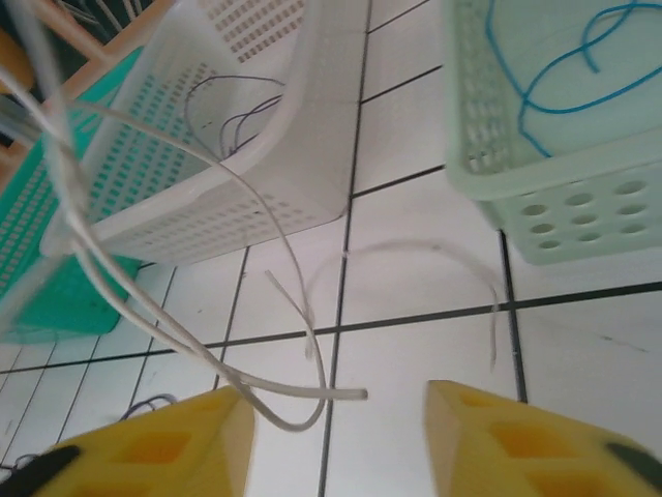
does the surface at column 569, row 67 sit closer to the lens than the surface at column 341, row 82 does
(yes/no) Yes
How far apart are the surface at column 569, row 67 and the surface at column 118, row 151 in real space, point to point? 14.6 inches
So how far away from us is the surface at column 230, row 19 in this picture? 18.6 inches
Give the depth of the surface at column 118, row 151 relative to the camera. 15.1 inches
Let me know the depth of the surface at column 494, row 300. 7.9 inches
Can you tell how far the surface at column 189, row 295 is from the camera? 14.1 inches
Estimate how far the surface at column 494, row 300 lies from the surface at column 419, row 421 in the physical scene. 2.7 inches
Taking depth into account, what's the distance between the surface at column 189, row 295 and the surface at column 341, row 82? 8.6 inches
